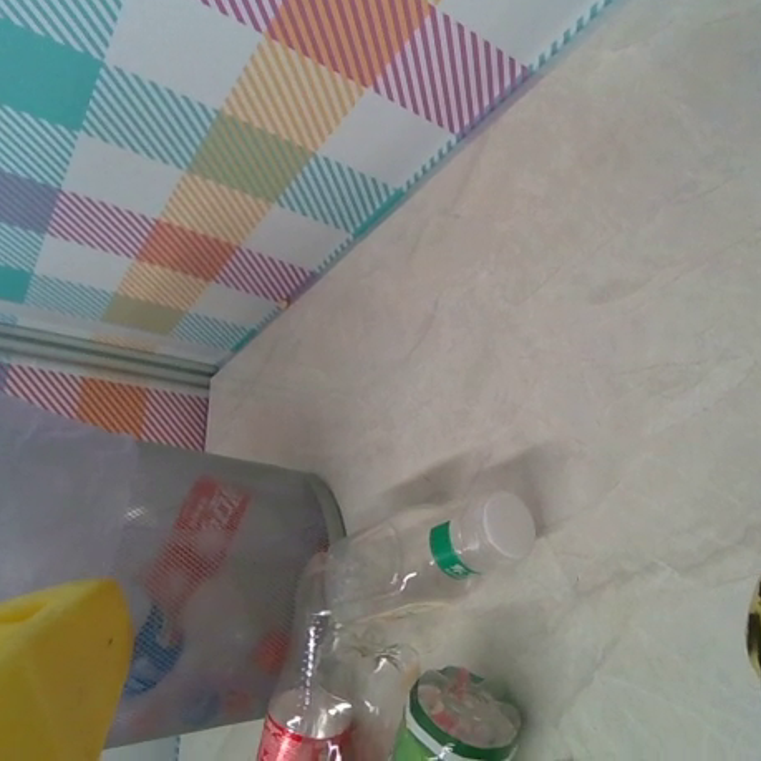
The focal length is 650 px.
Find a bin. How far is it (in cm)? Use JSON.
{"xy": [33, 499], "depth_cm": 40.6}
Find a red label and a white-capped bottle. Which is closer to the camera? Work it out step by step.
Red label: pixel (193, 554), depth ≈ 46.9 cm
White-capped bottle: pixel (413, 562), depth ≈ 38.9 cm
Compare the depths: 38.9 < 46.9
Answer: white-capped bottle
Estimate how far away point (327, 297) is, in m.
0.680
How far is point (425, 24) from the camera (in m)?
0.456
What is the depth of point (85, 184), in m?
0.599
